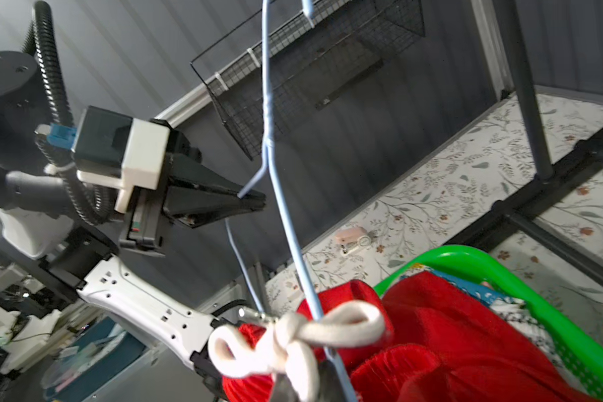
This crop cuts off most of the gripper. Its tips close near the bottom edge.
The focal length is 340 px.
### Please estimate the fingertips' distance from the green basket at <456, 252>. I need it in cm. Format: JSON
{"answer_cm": 38}

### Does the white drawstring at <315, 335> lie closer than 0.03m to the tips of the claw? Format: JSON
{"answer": true}

